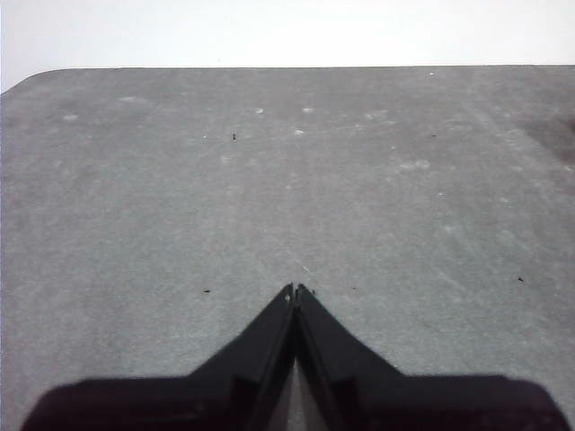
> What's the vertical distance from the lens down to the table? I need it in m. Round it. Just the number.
0.20
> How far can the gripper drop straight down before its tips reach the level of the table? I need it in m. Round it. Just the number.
0.10
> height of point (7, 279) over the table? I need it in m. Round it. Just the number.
0.00
